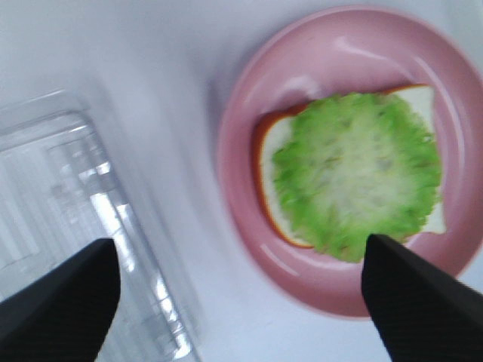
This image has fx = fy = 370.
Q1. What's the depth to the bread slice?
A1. 23.6cm.

